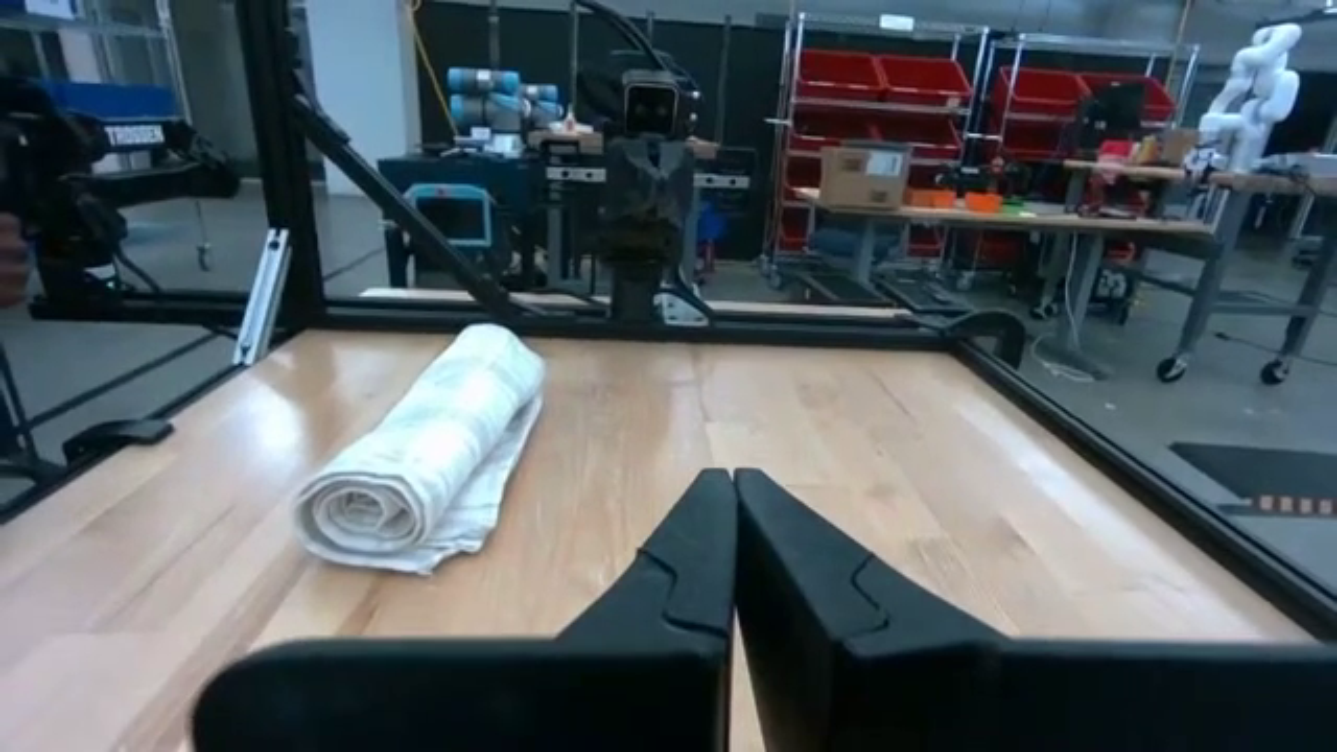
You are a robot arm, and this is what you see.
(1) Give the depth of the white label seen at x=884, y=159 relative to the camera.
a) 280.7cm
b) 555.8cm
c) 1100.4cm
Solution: a
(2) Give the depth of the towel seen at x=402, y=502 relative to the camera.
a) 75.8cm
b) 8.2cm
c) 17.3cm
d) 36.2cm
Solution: d
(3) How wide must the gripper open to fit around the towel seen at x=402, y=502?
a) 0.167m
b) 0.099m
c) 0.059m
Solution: b
